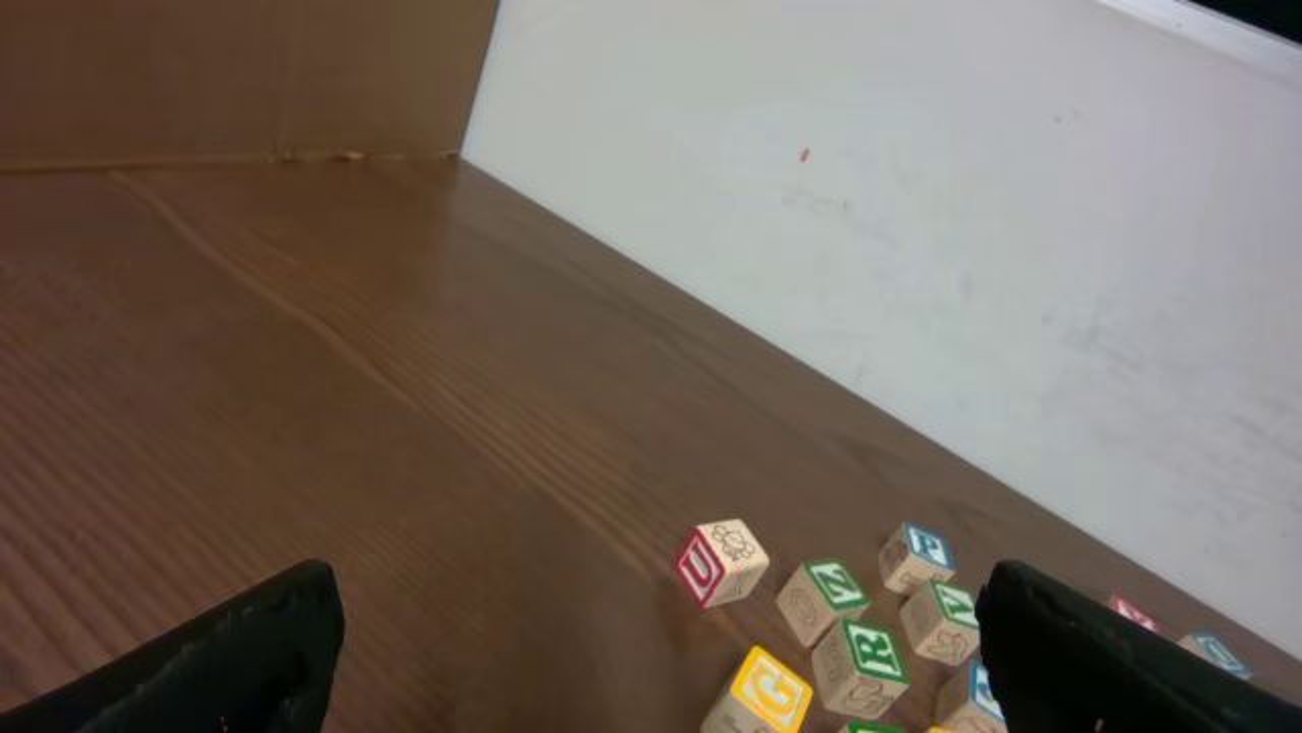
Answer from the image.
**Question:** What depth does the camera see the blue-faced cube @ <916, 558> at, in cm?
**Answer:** around 39 cm

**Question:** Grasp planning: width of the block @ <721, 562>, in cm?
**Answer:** around 4 cm

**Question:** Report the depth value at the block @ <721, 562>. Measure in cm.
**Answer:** around 32 cm

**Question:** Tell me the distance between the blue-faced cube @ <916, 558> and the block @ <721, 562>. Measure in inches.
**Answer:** around 6 in

